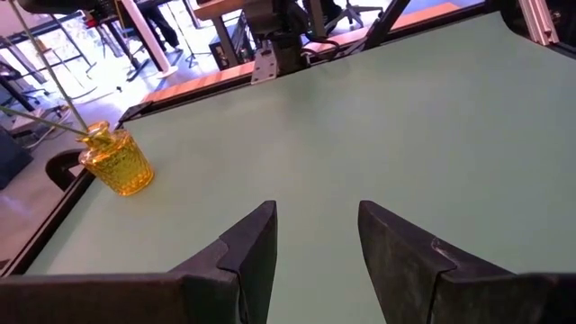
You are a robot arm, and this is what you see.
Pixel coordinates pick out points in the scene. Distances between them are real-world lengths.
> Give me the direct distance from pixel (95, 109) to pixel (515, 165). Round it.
402 cm
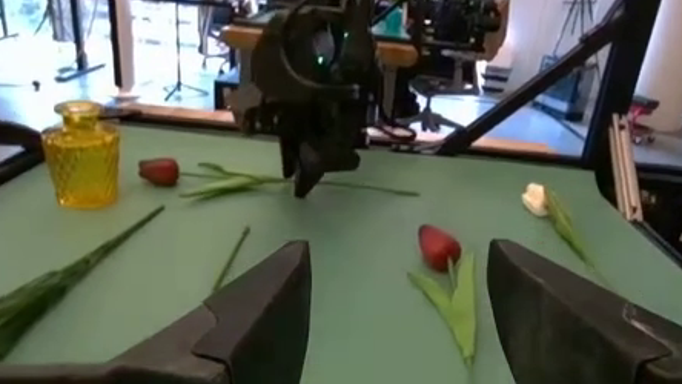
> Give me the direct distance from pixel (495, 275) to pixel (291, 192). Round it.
49 cm
